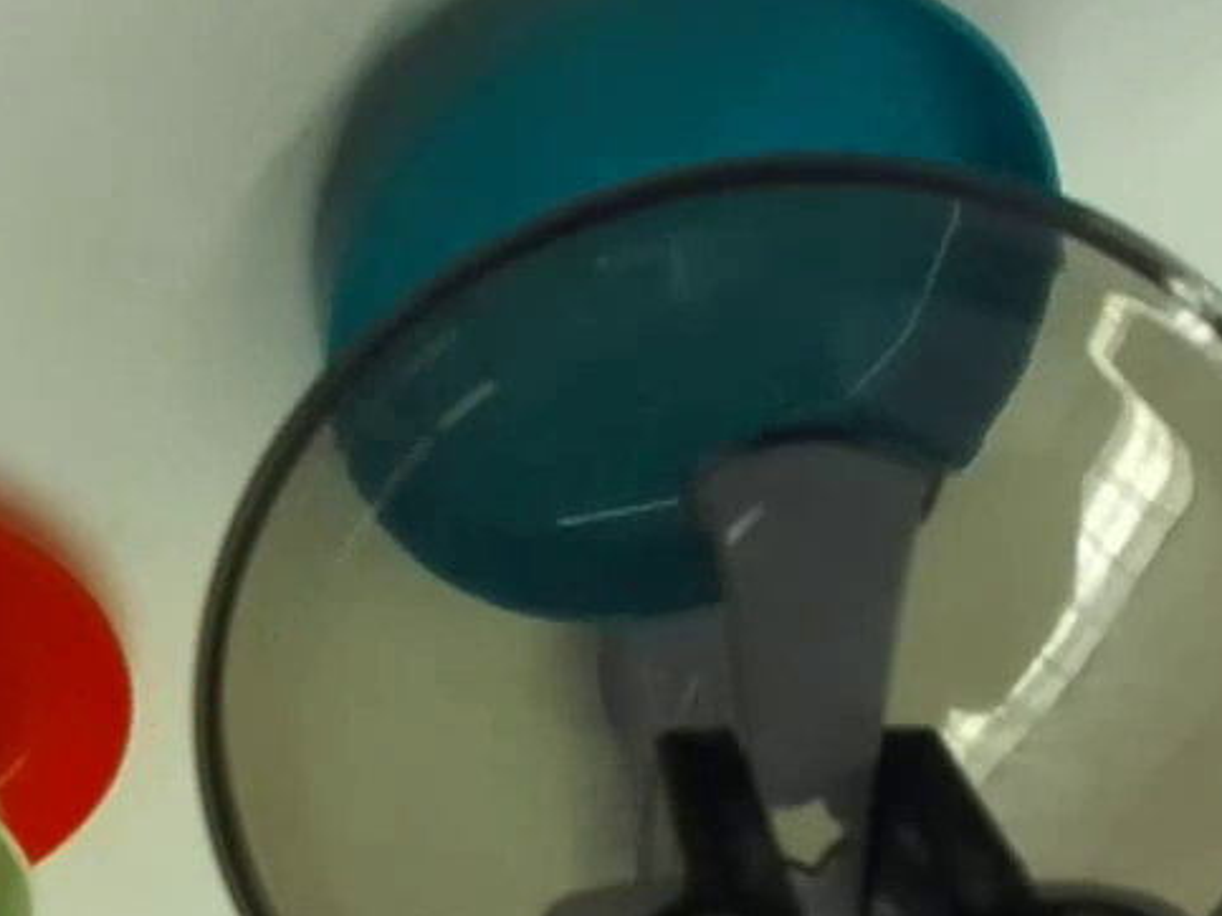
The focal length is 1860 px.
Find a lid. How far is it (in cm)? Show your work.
Pixel: (970, 517)
Edge pixels: (779, 160), (792, 848)
Size in pixels = √((792 - 779)² + (848 - 160)²) = 688 px
Physical size ≈ 6.3 cm
Depth = focal length · physical size / size in pixels = 1860 · 6.3 / 688 = 17.0 cm
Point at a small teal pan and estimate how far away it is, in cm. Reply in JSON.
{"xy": [699, 44], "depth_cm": 26.8}
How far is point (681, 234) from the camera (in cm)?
17.4
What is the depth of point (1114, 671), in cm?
18.2
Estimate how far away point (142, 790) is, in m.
0.347
